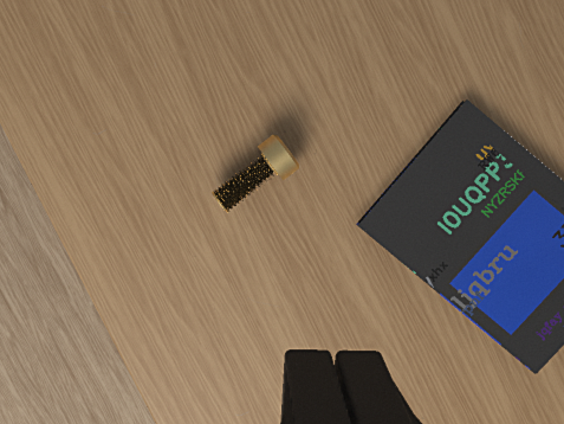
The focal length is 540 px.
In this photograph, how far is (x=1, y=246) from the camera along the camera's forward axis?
1069 mm

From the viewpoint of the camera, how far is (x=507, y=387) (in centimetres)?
42.7

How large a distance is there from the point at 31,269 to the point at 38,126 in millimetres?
769

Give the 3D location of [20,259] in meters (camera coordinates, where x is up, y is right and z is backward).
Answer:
(-0.098, -0.533, -1.072)

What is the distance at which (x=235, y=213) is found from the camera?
411 mm

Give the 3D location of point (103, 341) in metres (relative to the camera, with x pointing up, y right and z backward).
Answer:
(-0.266, -0.367, -1.090)

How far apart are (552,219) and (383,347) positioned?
0.15 meters

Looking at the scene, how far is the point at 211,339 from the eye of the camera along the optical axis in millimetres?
419

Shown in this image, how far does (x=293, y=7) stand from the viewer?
0.40 metres

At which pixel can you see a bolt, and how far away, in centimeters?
[258,172], 38.4 centimeters

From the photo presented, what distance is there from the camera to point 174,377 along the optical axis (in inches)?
16.59

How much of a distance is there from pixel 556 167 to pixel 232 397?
0.30 m

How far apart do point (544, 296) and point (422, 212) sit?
10.8 cm

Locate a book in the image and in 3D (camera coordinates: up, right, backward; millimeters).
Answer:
[499, 237], at (-18, 157, -407)

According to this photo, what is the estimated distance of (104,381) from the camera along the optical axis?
3.603 feet

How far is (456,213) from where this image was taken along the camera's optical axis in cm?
40.4
